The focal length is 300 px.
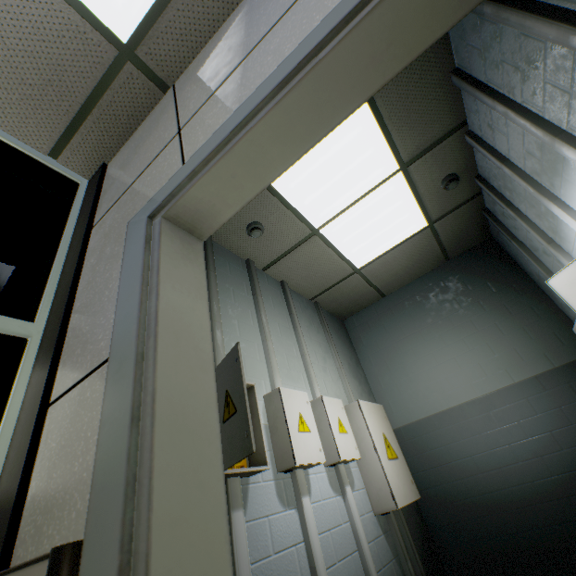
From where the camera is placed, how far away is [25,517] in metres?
0.90

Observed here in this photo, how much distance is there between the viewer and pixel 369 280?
13.3 ft

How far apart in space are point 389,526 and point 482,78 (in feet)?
11.7

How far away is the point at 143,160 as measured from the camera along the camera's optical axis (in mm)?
1597

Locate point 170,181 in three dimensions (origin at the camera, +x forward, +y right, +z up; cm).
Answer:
(113, -45, 40)

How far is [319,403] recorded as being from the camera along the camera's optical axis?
2.57 meters

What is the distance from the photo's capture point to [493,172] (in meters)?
2.65

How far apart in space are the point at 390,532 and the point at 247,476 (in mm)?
1777

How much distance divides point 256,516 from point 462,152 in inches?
129

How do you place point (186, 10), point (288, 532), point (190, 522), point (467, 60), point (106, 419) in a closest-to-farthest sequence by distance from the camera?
point (190, 522), point (106, 419), point (186, 10), point (288, 532), point (467, 60)

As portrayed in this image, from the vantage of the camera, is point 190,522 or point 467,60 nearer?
point 190,522

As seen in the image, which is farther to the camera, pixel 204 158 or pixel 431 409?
pixel 431 409

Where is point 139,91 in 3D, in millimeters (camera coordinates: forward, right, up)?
(1808, -908, 1202)

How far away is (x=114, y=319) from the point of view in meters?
0.97

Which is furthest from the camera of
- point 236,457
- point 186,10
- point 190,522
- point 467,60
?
point 467,60

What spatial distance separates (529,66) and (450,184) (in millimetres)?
1470

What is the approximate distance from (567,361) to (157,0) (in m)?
4.47

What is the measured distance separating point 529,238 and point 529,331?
1156 mm

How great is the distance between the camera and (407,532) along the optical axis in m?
2.75

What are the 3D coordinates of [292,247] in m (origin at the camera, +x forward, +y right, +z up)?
(3.21, 0.04, 0.44)

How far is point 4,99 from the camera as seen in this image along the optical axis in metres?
1.70

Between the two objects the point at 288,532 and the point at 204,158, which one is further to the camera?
the point at 288,532

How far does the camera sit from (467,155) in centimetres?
276
